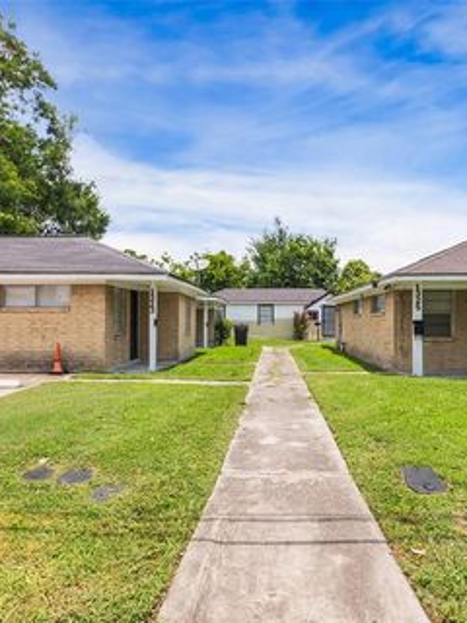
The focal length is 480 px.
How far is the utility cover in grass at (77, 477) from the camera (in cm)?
473.8
